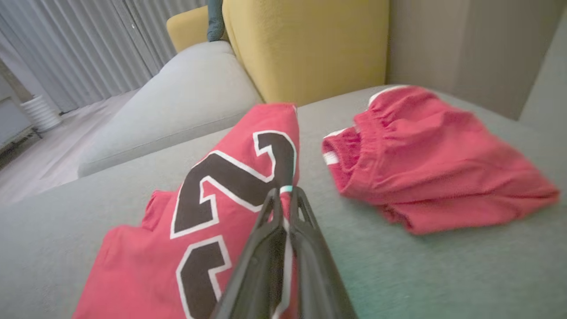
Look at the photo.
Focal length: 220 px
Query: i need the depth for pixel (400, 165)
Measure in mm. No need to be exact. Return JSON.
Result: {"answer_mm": 171}
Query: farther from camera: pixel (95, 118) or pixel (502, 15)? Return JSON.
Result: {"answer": "pixel (95, 118)"}
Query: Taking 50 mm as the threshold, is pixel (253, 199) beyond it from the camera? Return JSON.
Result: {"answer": true}
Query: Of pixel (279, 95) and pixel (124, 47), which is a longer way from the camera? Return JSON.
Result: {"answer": "pixel (124, 47)"}
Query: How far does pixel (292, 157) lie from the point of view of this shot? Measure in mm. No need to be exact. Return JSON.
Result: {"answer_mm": 111}
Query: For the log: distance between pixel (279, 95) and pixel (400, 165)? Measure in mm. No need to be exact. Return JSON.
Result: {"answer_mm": 436}
